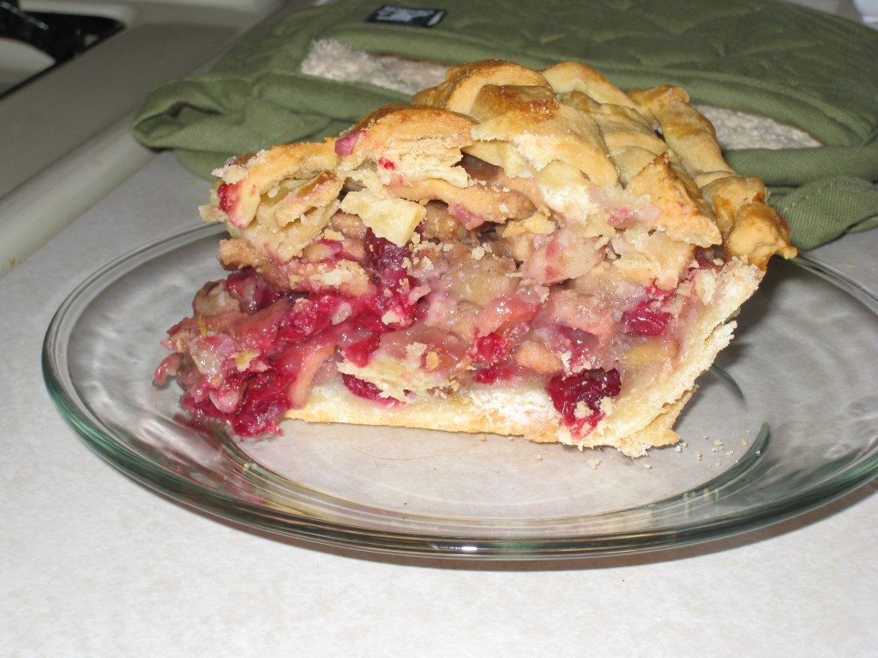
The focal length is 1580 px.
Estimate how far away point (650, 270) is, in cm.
32.1
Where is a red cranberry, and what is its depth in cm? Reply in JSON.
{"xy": [584, 394], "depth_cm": 33.3}
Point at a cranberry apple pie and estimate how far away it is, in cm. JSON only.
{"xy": [481, 266], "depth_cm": 32.9}
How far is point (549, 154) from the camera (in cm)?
31.6
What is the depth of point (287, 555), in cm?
30.3
